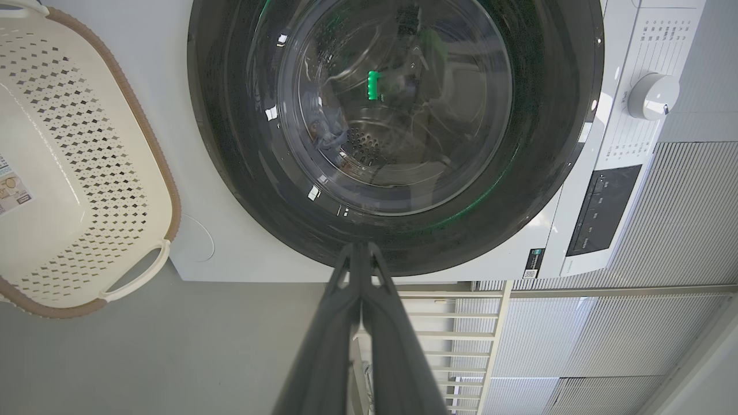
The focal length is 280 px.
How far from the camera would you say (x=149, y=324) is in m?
0.48

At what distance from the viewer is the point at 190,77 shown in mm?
307

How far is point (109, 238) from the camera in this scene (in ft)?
1.20

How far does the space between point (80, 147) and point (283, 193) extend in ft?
0.90

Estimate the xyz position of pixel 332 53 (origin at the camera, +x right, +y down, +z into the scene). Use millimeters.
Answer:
(-41, -181, 340)

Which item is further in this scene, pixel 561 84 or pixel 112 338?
pixel 112 338

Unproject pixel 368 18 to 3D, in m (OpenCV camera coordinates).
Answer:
(0.002, -0.211, 0.317)

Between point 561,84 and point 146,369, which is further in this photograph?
point 146,369

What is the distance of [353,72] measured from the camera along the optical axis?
1.161 ft

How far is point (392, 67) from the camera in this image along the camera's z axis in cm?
34.5

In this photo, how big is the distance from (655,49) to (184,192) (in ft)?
2.03

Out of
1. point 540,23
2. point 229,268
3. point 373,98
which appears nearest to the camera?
point 540,23

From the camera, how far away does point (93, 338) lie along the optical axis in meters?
0.39

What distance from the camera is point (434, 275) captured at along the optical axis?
0.45m

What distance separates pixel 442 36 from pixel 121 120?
0.40 meters

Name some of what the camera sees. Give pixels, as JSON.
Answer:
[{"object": "clothes", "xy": [326, 130]}]

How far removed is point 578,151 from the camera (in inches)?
11.65
